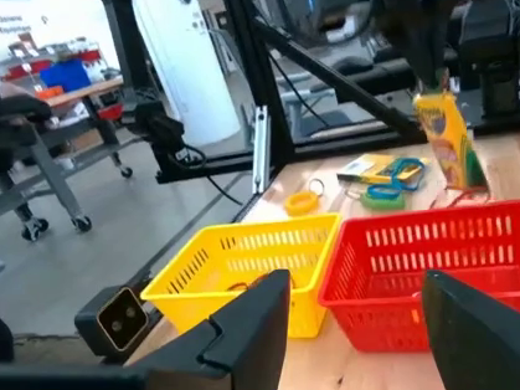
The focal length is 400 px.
Input: Can you see if the red tray at x=487, y=244 is left of the fingertips?
Output: No.
Input: Compute the distance along the gripper's forward axis from the finger tips to the red tray at x=487, y=244. Round it. Spell it out.
Output: Twenty centimetres.
